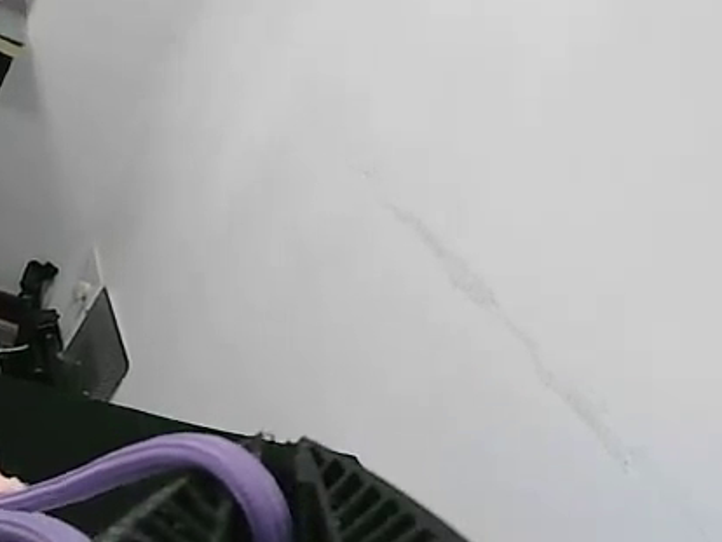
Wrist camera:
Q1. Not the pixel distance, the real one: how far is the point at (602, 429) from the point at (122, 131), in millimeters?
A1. 1464 millimeters

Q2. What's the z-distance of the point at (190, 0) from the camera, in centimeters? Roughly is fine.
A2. 174 centimeters

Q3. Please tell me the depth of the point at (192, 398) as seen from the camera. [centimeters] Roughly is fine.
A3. 118 centimeters

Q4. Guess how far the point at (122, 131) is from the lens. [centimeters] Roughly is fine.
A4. 182 centimeters

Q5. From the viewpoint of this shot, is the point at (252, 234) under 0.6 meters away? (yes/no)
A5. No

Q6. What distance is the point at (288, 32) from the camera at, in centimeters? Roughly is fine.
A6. 133 centimeters

